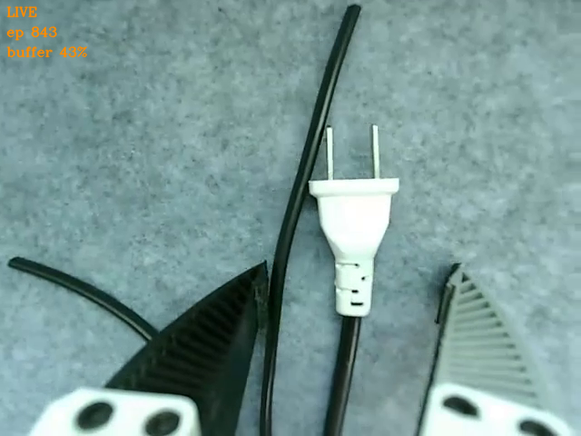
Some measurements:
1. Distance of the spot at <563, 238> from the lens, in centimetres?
12.7
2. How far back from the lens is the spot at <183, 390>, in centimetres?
8.3
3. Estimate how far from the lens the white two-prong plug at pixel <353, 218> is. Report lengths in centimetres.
11.9
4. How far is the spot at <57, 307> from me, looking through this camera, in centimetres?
14.2
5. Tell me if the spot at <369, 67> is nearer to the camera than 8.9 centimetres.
nope
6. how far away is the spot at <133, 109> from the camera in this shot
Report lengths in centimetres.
13.7
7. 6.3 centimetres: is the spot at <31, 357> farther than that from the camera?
yep
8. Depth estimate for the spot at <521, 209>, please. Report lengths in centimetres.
12.8
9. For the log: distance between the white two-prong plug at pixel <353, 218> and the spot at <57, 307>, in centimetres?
10.6
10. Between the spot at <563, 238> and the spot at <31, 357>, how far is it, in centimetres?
18.1
